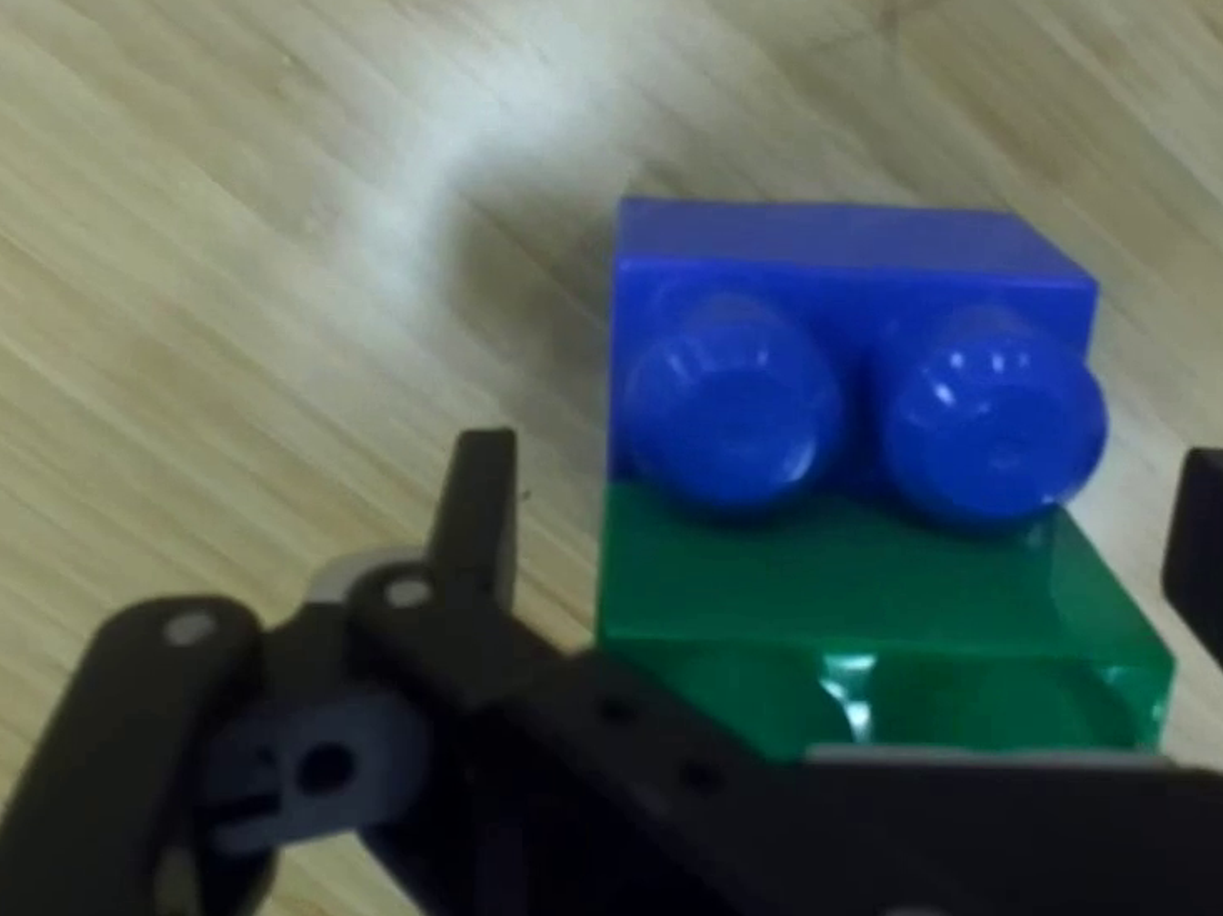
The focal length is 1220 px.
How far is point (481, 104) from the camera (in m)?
0.183
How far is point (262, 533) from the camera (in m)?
0.210
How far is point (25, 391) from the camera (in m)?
0.202
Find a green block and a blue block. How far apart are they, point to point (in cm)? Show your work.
Green block: pixel (836, 623), depth ≈ 12.6 cm
Blue block: pixel (851, 339), depth ≈ 14.5 cm
Offset across the image ≈ 3.0 cm
Depth offset = 14.5 - 12.6 = 1.9 cm
Total distance = sqrt(offset across the image^2 + depth offset^2) = sqrt(3.0^2 + 1.9^2) = 3.6 cm
